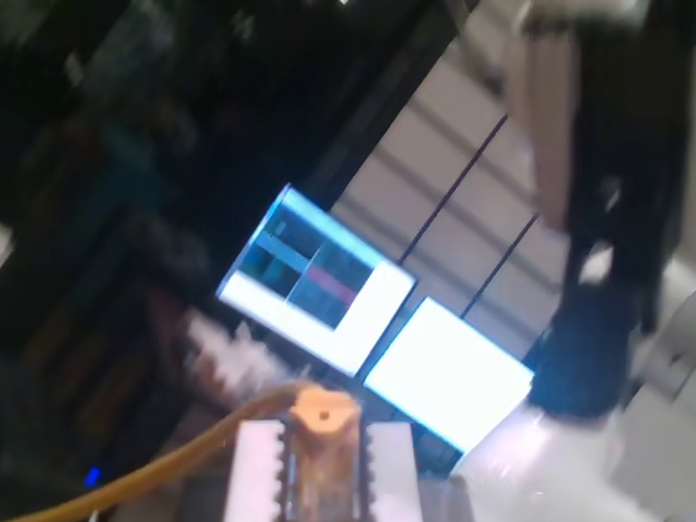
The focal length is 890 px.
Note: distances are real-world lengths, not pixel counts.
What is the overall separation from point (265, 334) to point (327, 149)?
1.07 metres

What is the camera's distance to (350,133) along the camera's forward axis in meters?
3.70

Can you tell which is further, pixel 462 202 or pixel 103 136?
pixel 462 202

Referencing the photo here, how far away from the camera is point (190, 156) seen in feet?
10.46

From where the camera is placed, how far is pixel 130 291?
2.67m

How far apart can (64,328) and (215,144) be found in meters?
1.13

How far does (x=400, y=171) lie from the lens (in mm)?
3861

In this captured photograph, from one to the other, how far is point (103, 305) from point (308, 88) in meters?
1.39

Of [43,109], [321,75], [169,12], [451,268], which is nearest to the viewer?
[43,109]

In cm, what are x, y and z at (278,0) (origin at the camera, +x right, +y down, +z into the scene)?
(-26.6, -100.2, 344.1)

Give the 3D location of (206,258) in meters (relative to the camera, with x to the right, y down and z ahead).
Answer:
(-0.462, -0.010, 2.933)

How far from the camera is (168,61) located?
3.22m

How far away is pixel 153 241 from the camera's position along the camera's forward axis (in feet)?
9.21

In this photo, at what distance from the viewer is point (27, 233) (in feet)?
8.46

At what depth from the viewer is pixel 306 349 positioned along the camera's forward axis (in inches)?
114.66

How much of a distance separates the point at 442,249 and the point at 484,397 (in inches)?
41.69

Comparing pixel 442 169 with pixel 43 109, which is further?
pixel 442 169

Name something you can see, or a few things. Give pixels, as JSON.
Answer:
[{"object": "orange plug boot", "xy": [320, 416]}, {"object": "yellow cable", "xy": [64, 508]}]
